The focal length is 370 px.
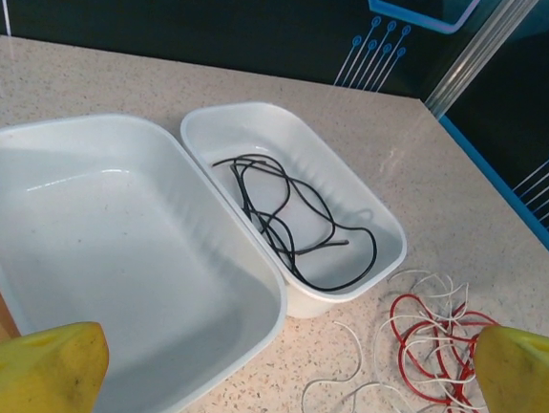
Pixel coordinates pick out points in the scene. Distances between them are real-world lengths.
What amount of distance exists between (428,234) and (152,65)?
447mm

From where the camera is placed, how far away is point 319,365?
0.322 m

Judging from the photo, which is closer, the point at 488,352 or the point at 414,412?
the point at 488,352

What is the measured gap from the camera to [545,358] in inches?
2.75

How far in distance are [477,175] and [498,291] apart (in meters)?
0.270

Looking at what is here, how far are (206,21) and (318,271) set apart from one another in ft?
1.262

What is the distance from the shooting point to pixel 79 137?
0.329 m

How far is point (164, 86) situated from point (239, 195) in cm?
20.2

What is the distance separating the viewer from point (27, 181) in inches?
12.57

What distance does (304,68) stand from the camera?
646 millimetres

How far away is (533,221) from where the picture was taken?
663mm

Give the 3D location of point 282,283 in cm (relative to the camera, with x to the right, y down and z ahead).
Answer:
(0.6, 5.9, 28.3)

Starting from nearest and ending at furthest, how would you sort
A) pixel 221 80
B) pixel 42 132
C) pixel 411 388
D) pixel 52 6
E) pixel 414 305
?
pixel 42 132 → pixel 411 388 → pixel 414 305 → pixel 52 6 → pixel 221 80

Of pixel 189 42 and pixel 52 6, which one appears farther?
pixel 189 42

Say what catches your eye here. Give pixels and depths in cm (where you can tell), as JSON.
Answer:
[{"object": "white tray", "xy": [265, 133], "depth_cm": 46.6}, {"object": "black cable", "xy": [265, 224]}]

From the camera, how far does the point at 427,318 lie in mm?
372

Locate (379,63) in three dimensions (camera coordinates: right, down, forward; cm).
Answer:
(19.9, -27.0, 69.6)

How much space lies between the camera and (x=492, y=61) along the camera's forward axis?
0.728 metres
